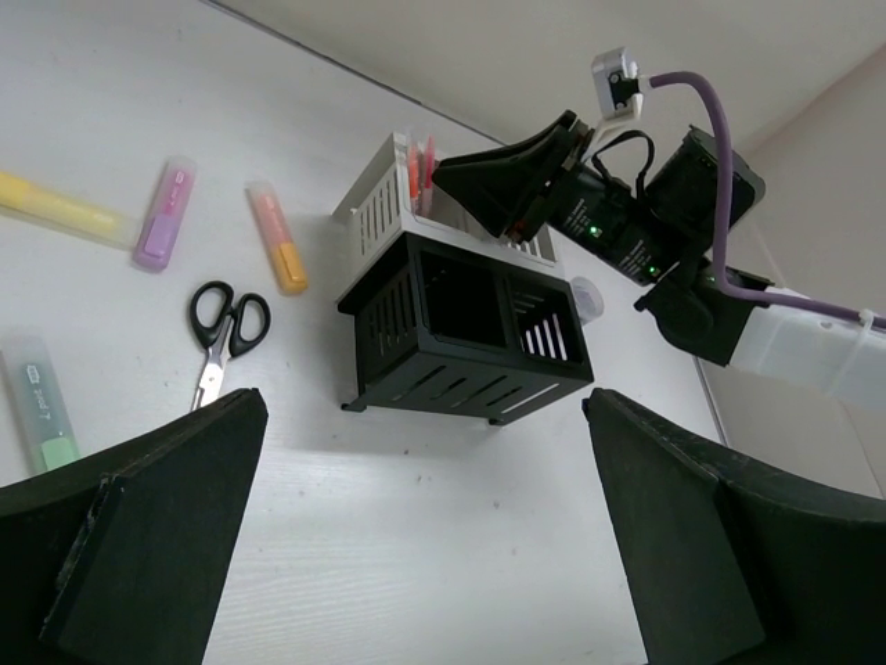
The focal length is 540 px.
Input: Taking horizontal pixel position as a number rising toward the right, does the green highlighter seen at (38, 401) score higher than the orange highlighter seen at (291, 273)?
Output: no
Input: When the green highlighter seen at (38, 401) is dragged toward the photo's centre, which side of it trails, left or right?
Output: left
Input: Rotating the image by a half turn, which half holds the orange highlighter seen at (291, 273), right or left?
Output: right
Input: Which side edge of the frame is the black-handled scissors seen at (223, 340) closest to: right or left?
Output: left
